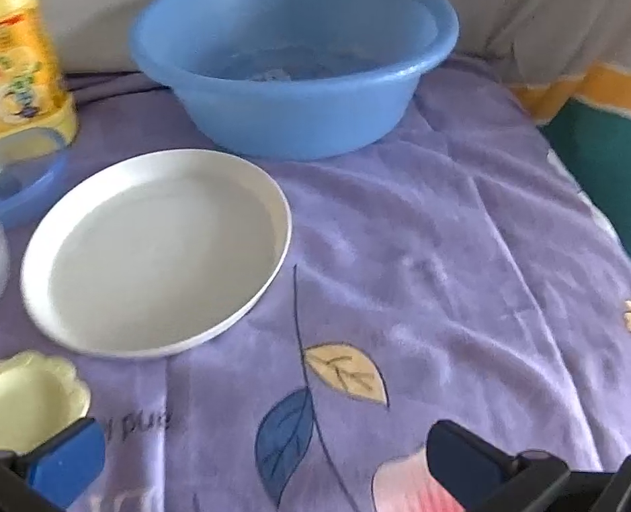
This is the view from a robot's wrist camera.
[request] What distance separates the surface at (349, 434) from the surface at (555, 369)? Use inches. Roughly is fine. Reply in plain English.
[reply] I get 5 inches.
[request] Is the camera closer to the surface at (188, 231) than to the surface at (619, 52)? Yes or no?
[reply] yes
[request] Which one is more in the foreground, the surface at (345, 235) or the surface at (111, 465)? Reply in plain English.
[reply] the surface at (111, 465)
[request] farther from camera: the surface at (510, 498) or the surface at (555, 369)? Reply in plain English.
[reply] It would be the surface at (555, 369).
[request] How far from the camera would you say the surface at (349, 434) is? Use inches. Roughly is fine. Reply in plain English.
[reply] 9 inches, roughly.
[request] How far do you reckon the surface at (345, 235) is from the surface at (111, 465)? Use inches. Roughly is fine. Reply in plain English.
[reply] Estimated: 8 inches.
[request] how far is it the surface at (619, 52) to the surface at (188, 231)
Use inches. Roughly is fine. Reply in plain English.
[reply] Close to 19 inches.
